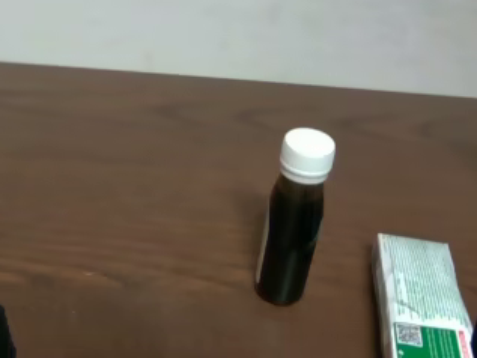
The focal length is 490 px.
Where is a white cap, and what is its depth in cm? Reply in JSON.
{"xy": [309, 143], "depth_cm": 27.1}
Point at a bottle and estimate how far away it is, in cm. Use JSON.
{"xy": [295, 208], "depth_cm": 28.1}
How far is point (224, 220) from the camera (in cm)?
38.1
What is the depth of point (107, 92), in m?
0.552
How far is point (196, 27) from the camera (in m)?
0.579
